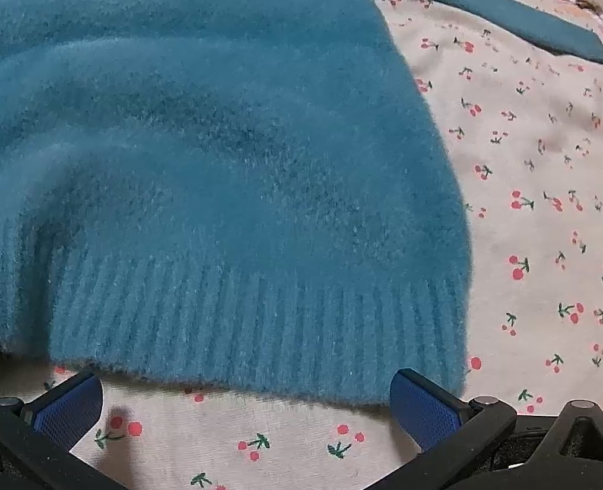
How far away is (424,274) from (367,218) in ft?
0.12

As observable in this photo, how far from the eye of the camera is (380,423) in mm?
171

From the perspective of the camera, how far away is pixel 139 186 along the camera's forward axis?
0.655 ft

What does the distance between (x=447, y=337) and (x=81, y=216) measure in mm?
172

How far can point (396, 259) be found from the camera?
0.20 m

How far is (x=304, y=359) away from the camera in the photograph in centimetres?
17.4

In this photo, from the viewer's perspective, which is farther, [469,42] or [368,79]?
[469,42]

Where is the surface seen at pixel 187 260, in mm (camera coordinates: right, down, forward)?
(-49, 7, 186)

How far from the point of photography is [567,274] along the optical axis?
0.738 ft

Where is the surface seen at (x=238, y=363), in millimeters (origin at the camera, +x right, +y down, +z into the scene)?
(-25, 47, 170)

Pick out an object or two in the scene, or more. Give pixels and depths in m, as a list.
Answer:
- fuzzy teal sweater (152, 143): 0.215 m
- pink cherry-print sheet (592, 214): 0.258 m

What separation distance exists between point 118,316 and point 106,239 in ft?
0.12

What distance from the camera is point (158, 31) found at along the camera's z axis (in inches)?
10.30

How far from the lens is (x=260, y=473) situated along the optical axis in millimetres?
156

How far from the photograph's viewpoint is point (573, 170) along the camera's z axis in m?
0.28

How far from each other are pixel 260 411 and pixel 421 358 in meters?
0.07

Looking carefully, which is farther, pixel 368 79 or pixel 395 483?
pixel 368 79

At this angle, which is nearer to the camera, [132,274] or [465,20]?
[132,274]
